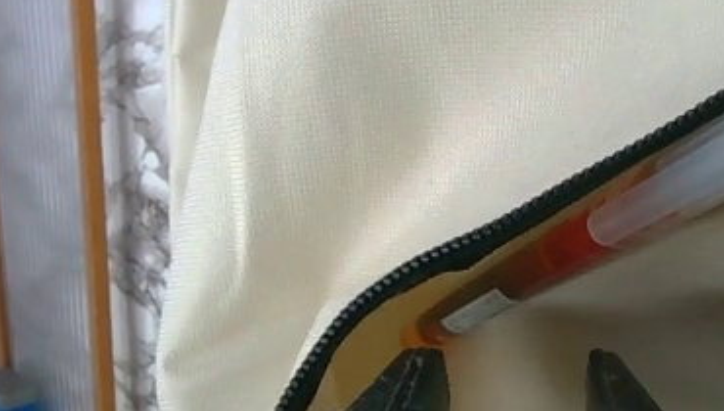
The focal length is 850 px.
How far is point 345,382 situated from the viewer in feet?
0.494

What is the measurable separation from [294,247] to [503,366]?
0.050 metres

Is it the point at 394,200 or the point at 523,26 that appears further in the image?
the point at 394,200

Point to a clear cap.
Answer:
(650, 198)

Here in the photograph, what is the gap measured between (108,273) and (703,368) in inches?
16.68

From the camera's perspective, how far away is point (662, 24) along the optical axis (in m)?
0.143

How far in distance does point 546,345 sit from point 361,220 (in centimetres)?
4.7

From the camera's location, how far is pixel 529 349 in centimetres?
16.6

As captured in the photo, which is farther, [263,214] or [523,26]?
[263,214]

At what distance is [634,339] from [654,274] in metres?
0.016

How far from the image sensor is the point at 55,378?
632 millimetres

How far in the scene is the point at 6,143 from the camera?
62.4 centimetres

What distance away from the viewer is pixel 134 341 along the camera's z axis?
542 millimetres

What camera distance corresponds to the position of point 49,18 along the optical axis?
54.6cm

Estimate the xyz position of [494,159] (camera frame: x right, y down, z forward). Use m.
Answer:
(0.026, -0.009, 0.164)

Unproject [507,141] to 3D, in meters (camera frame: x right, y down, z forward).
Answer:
(0.028, -0.012, 0.162)

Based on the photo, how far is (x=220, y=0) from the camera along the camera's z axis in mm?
241

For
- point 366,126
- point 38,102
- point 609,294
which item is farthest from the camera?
point 38,102
